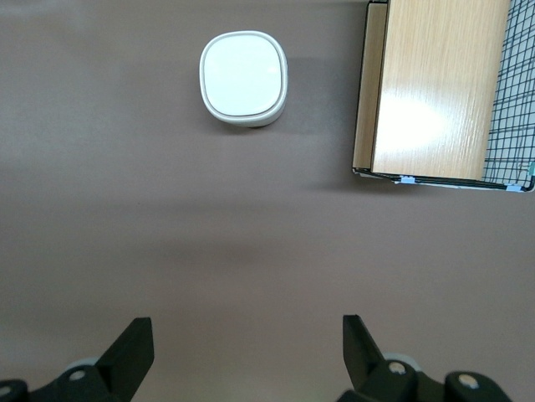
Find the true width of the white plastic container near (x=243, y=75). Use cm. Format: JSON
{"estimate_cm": 13.0}

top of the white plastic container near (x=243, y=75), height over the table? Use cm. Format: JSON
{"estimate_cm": 13.9}

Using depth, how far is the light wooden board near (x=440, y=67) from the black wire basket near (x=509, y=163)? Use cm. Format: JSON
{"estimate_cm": 15.4}

